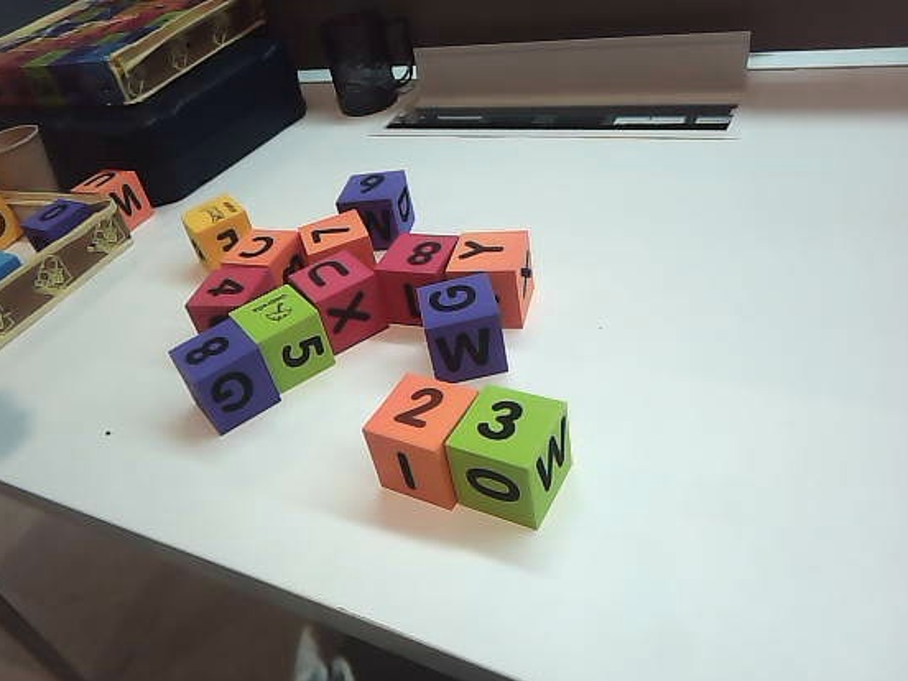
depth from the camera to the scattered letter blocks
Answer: roughly 54.0 centimetres
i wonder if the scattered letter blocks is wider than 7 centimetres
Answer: no
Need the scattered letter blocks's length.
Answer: roughly 6.9 centimetres
